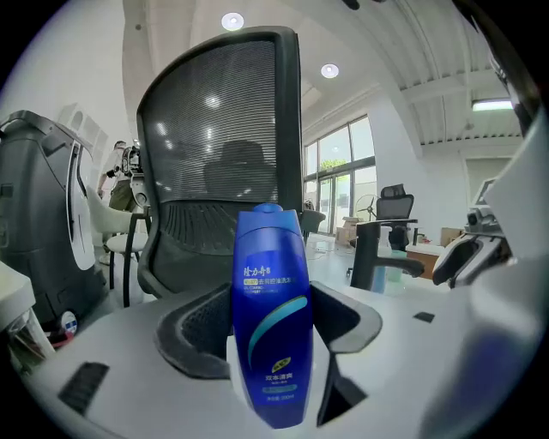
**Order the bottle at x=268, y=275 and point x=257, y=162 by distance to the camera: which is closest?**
The bottle at x=268, y=275 sits closer.

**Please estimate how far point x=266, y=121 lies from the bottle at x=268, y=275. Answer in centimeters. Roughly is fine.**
Around 21 centimeters, point to point.

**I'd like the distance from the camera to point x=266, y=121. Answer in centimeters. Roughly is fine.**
That's 17 centimeters.

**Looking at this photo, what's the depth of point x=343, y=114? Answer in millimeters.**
Approximately 3471 millimeters.

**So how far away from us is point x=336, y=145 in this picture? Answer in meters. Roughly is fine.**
I'd estimate 4.26 meters.

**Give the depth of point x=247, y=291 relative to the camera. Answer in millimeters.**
Maybe 72 millimeters.

